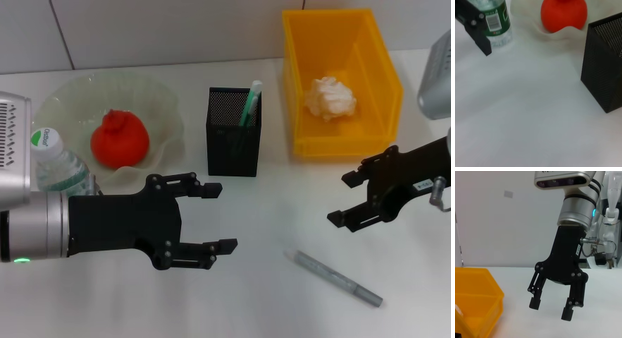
When the bottle at (493,21) and the spot at pixel (501,141) are compared by camera distance, the farther is the bottle at (493,21).
Measured from the camera, the spot at pixel (563,86) is 35.8 centimeters away.
Looking through the camera, the spot at pixel (534,161) is about 29.0 centimeters away.
Seen from the camera, the spot at pixel (573,155) lies at a depth of 29.1 centimeters.
